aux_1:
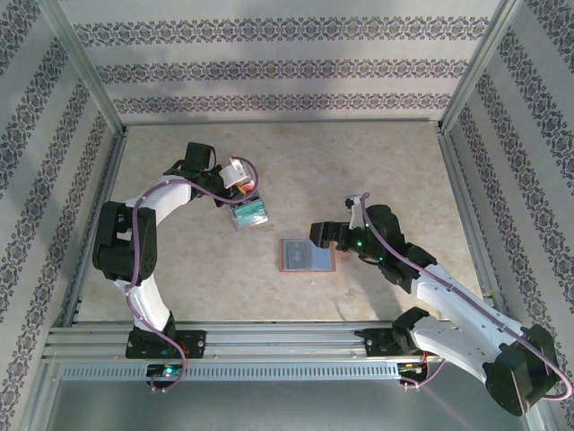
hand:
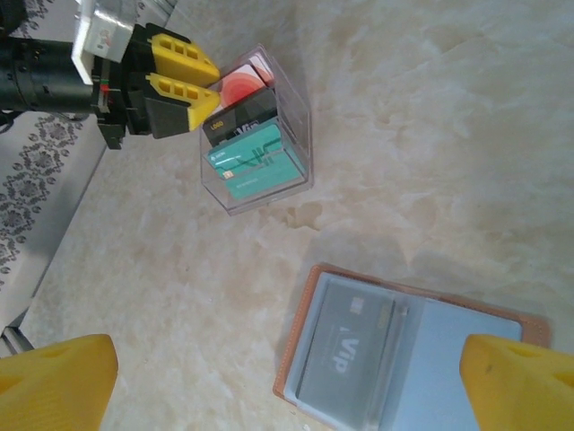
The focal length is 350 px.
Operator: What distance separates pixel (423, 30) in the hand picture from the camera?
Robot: About 32.0 centimeters
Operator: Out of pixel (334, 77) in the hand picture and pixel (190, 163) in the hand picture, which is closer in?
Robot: Pixel (334, 77) in the hand picture
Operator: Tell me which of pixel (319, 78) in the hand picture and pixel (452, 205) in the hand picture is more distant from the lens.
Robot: Pixel (319, 78) in the hand picture
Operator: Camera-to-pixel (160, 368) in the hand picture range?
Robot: About 35.8 centimeters
